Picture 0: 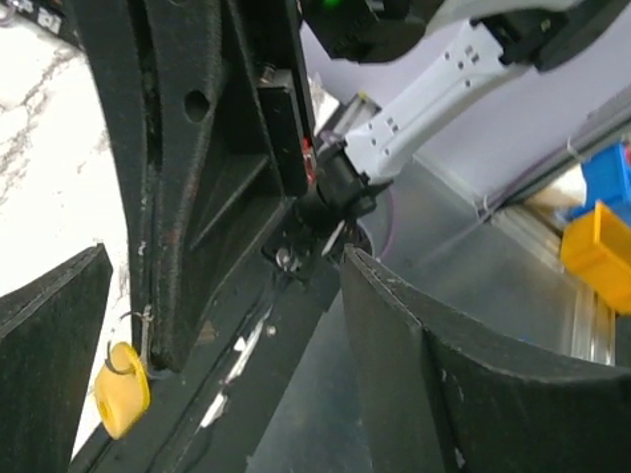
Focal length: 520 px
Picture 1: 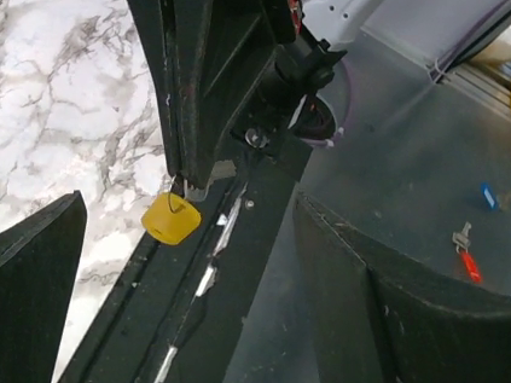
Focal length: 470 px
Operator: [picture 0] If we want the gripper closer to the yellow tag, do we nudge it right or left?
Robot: left
